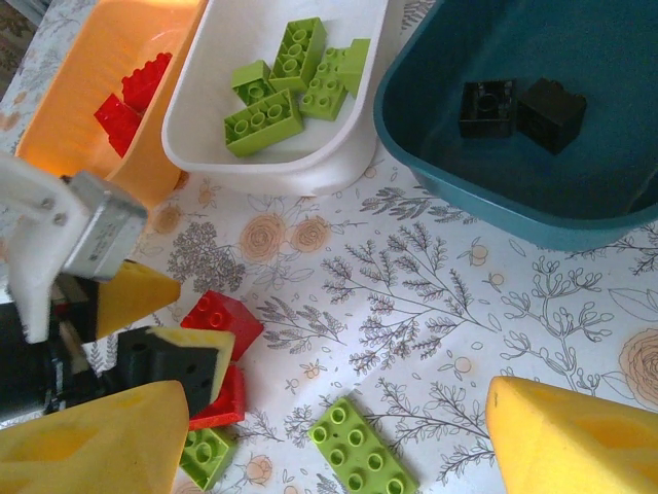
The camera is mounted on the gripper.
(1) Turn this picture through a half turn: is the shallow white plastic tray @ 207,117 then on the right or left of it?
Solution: right
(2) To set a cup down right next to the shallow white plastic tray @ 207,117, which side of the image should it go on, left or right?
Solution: left
